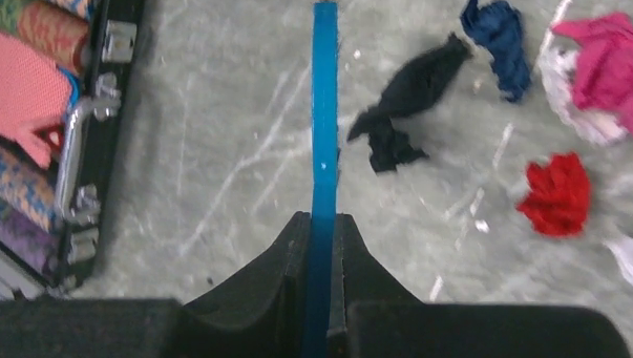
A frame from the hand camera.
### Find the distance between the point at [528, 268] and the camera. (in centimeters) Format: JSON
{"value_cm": 25.5}

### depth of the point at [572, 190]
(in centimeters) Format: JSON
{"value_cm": 21.3}

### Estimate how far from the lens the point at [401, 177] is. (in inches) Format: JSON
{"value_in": 11.1}

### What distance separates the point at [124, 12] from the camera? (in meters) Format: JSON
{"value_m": 0.331}

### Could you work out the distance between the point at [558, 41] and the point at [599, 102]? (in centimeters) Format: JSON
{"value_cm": 4.3}

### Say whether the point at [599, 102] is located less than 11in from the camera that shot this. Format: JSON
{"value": true}

